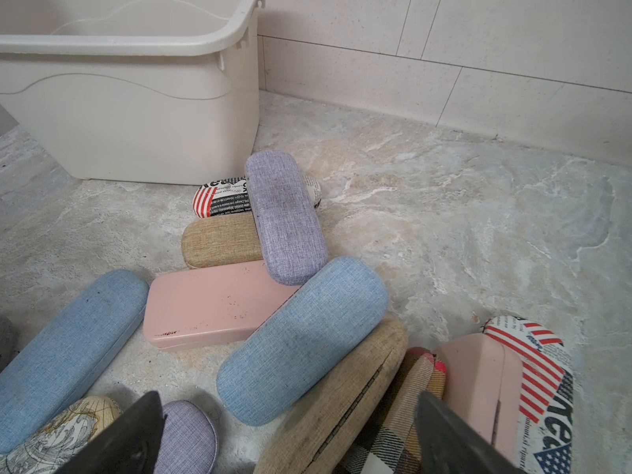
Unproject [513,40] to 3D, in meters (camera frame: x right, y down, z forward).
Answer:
(0.257, -0.242, 0.403)

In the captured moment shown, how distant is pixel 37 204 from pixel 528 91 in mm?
725

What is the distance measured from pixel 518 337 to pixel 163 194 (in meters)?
0.43

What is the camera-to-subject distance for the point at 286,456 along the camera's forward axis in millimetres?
165

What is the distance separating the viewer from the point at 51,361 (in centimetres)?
20.5

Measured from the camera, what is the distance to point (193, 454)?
183 millimetres

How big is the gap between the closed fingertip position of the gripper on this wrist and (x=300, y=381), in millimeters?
124

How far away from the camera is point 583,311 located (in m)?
0.30

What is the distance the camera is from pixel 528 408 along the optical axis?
0.698 ft

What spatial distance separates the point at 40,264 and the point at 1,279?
4.3 cm

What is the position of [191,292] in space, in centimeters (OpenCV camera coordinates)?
(-12.4, 5.2, 24.8)

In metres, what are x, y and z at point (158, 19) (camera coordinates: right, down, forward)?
(-0.228, -0.292, 0.374)

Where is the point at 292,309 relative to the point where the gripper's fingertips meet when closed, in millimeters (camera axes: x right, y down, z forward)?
(-9, -1, 119)

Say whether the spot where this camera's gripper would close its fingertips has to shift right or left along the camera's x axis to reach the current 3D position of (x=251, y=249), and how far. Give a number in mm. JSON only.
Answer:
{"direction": "left", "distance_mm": 59}

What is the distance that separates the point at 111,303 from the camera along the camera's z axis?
23.7 centimetres

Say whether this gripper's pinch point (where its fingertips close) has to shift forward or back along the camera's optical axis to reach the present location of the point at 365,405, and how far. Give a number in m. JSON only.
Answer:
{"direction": "forward", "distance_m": 0.093}

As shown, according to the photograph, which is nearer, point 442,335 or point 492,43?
point 442,335

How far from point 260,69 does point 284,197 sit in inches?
14.72

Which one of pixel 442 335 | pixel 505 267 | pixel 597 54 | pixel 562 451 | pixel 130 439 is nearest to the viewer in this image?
pixel 130 439

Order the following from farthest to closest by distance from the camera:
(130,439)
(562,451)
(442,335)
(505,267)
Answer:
(505,267), (442,335), (562,451), (130,439)

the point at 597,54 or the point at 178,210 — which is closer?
the point at 178,210

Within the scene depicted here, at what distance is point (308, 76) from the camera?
0.50 metres

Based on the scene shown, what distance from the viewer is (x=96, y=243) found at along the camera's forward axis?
30.9 centimetres

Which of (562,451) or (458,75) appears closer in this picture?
(562,451)

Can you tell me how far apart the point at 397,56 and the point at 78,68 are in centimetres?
42.6

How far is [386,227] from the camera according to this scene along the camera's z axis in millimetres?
348

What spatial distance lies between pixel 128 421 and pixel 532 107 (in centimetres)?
57.6
